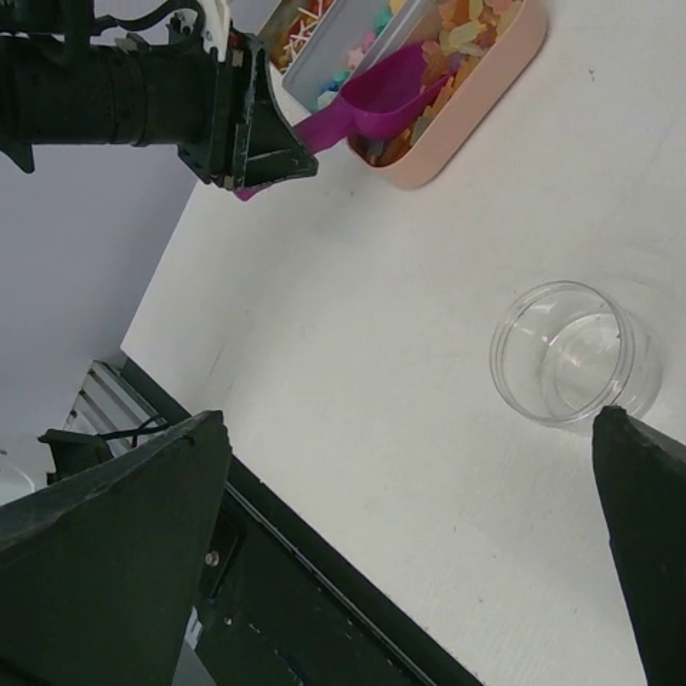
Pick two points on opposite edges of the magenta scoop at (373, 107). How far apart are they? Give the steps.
Real size ≈ 5.7 cm
Edge pixels: (350, 80), (397, 134)
Size in the image = √((397 - 350)² + (134 - 80)²) = 72 px
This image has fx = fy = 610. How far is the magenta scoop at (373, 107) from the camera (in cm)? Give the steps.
Distance from the camera = focal length · real size / size in the image = 610 · 5.7 / 72 = 48.3 cm
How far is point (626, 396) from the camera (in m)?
0.37
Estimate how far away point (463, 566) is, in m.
0.40
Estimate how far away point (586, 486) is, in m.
0.36
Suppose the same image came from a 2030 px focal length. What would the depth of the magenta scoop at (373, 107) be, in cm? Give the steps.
Distance from the camera = focal length · real size / size in the image = 2030 · 5.7 / 72 = 160.7 cm
